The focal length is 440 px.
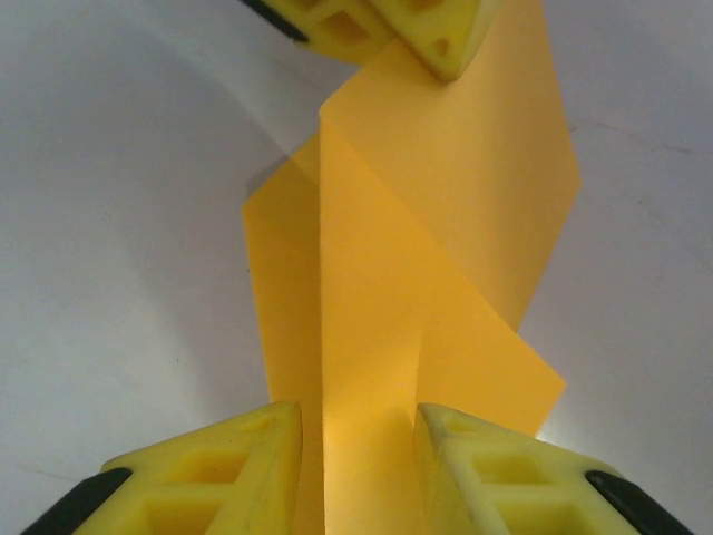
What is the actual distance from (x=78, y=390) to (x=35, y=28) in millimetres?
129

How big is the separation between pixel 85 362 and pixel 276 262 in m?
0.058

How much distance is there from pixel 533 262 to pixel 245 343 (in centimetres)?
10.3

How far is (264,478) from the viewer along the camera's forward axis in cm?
6.3

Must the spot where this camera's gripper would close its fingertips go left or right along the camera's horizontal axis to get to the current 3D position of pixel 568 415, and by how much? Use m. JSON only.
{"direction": "right", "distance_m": 0.067}

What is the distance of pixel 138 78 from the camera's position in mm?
154

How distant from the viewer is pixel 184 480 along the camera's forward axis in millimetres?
70

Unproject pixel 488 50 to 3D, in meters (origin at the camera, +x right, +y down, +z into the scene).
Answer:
(0.038, -0.062, 0.125)

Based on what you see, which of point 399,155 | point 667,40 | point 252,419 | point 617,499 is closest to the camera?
point 617,499

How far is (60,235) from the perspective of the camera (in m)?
0.126

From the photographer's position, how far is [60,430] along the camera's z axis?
10.7cm

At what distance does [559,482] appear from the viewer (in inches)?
2.44

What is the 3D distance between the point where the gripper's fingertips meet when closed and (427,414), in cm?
1.7

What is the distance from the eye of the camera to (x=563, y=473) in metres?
0.064

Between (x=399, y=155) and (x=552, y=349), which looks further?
(x=552, y=349)

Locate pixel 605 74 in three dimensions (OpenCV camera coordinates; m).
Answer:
(0.128, -0.098, 0.220)

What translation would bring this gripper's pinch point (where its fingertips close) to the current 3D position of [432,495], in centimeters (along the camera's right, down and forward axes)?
(1.3, 0.7, -1.7)

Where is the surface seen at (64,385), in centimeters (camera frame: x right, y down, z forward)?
(-7.4, 3.0, 11.1)

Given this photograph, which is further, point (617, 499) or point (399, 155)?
point (399, 155)

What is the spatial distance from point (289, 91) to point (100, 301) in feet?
0.330

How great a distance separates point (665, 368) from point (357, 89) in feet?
0.481

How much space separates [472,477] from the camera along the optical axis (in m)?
0.063

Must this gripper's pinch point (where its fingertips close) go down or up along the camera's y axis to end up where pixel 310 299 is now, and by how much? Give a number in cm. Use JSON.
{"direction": "up", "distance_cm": 2.4}

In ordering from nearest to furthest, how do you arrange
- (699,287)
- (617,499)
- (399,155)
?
(617,499) < (399,155) < (699,287)

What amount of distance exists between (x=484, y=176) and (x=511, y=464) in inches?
3.29

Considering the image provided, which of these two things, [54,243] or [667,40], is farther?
[667,40]

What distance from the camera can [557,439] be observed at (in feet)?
0.444
